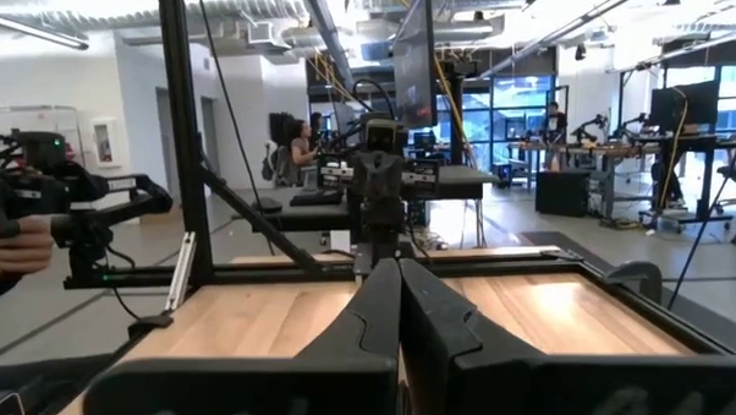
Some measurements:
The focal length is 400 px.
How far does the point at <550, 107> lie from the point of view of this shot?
211.5 inches
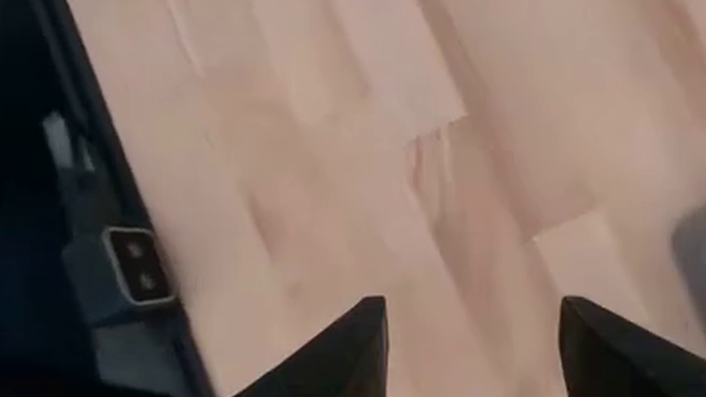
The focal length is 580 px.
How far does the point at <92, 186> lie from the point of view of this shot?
13.3 inches
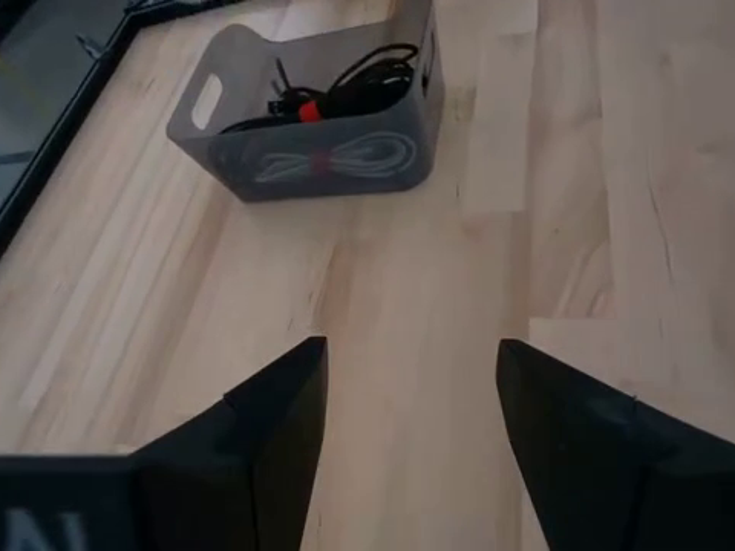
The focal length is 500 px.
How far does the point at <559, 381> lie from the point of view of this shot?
3.2 inches
